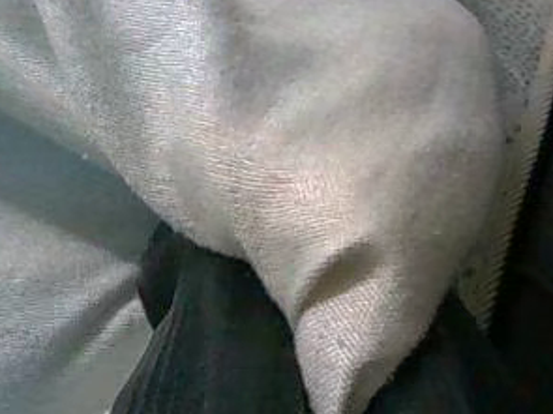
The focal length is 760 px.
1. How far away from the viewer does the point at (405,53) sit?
approx. 8.9 cm
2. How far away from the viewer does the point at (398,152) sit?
approx. 7.3 cm
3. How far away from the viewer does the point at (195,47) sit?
approx. 7.7 cm
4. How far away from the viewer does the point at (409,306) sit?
approx. 6.4 cm
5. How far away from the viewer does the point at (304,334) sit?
approx. 6.4 cm
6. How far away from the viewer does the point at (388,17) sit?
approx. 9.7 cm
